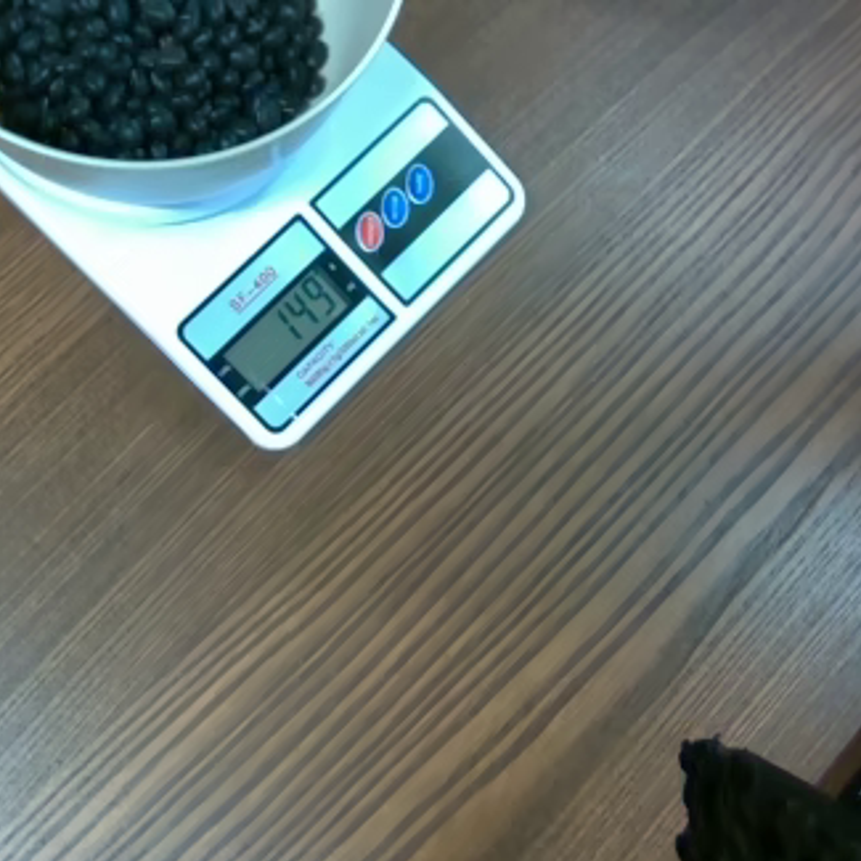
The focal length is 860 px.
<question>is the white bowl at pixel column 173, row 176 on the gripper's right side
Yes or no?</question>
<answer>no</answer>
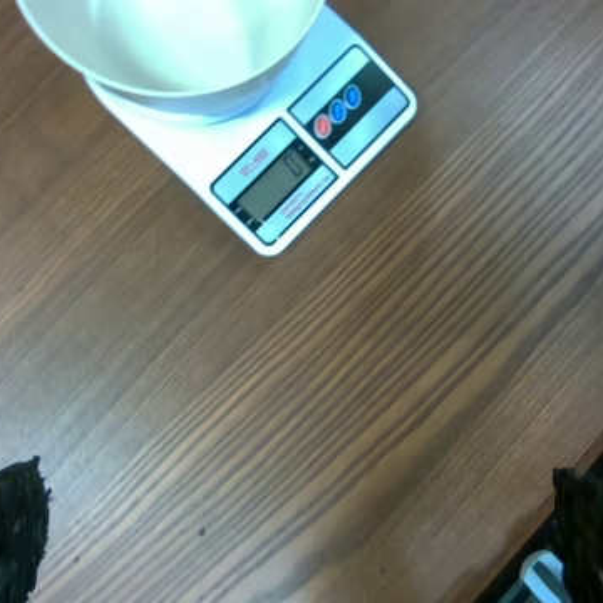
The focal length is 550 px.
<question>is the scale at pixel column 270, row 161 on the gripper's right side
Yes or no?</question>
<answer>no</answer>
